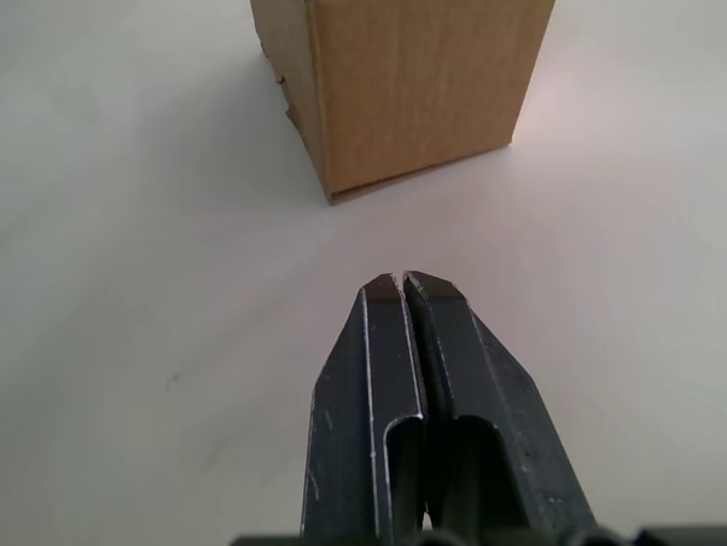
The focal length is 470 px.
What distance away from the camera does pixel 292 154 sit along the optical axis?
0.18m

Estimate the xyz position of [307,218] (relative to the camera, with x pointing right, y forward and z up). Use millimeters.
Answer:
(-19, 163, 19)

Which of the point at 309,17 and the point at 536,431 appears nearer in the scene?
the point at 536,431

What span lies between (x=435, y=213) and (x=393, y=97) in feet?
0.13

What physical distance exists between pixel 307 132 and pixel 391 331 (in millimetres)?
113

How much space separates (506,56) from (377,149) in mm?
47

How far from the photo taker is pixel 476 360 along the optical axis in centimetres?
6.7

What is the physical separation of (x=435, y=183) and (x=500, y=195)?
0.074 feet

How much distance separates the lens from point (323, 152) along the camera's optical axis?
0.15 m

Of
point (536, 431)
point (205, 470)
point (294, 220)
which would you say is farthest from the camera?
point (294, 220)

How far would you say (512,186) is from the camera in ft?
0.54

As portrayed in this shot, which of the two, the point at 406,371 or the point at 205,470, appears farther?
the point at 205,470

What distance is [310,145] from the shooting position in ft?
0.54

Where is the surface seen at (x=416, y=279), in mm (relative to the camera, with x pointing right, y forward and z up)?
(9, 86, -1)

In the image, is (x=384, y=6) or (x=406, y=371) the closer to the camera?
(x=406, y=371)

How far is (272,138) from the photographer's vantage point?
0.603 feet

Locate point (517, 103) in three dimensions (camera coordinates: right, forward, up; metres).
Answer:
(0.051, 0.158, 0.056)

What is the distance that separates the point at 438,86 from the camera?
14.2 centimetres

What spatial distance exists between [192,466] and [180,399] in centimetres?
2.0

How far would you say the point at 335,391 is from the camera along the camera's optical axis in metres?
0.07

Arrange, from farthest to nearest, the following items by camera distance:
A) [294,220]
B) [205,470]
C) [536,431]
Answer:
[294,220] → [205,470] → [536,431]

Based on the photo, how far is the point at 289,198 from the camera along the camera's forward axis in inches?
6.61

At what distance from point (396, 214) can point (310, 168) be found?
38mm
